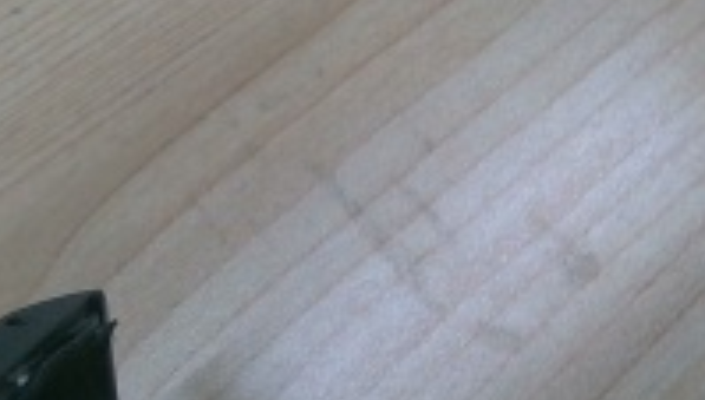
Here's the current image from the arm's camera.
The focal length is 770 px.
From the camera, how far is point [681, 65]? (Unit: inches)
That's 4.9 in.
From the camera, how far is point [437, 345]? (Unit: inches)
That's 4.4 in.
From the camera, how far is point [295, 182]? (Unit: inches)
That's 4.9 in.
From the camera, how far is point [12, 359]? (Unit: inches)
That's 2.9 in.
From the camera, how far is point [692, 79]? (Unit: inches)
That's 4.8 in.
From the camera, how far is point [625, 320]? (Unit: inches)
That's 4.3 in.
